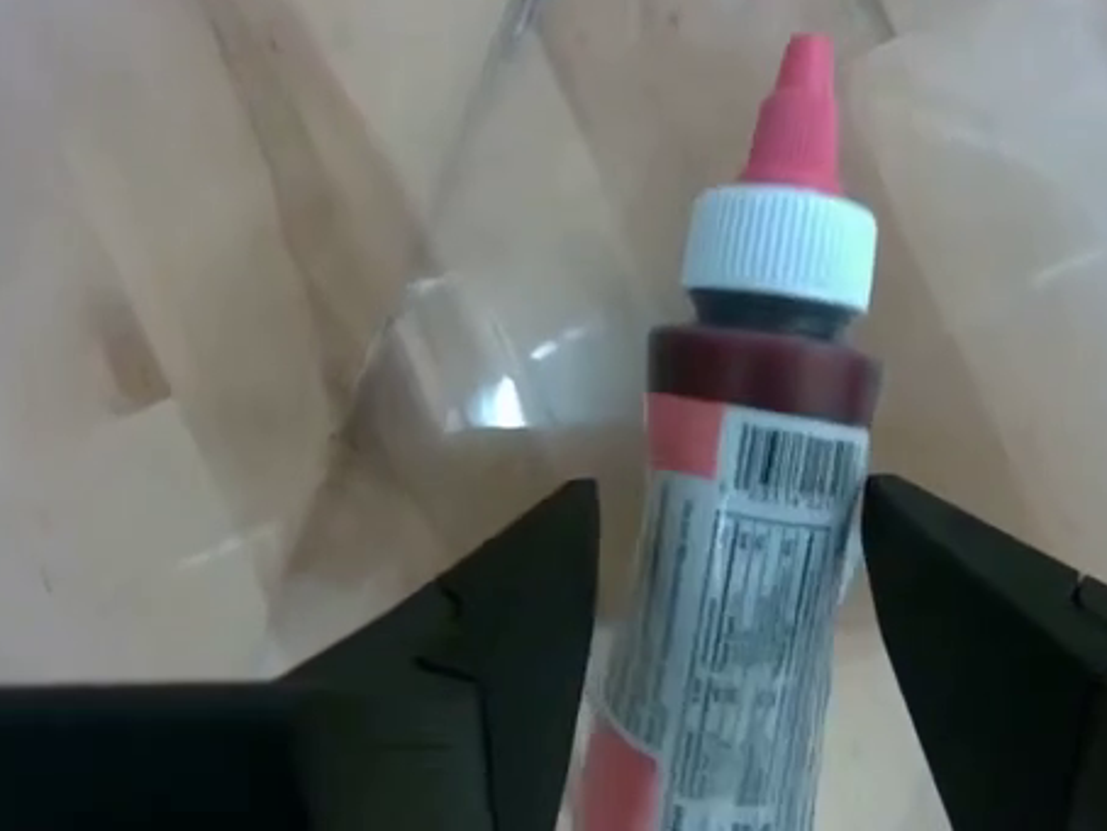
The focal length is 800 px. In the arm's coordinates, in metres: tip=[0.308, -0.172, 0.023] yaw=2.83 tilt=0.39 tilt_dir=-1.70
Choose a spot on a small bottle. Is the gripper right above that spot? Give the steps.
Small bottle: pixel (740, 527)
Where the gripper would land: (752, 523)
Gap right in the picture ≈ -0.003 m
Gap up in the picture ≈ 0.001 m
Picture right, in the arm's axes = (cos(yaw), sin(yaw)) = (cos(2.83), sin(2.83)) = (-0.952, 0.307)
Picture up, in the arm's axes = (-sin(yaw), cos(yaw)) = (-0.307, -0.952)
Move = gap right · picture right + gap up · picture up = -0.003 · (-0.952, 0.307) + 0.001 · (-0.307, -0.952) = (0.003, -0.002) m
Goal = tip + move = (0.308, -0.172) + (0.003, -0.002) = (0.311, -0.174) m
Length of the move = √(0.003² + (-0.002)²) = 0.004 m
Lined up (within 0.02 m)? 0.004 < 0.02, so yes
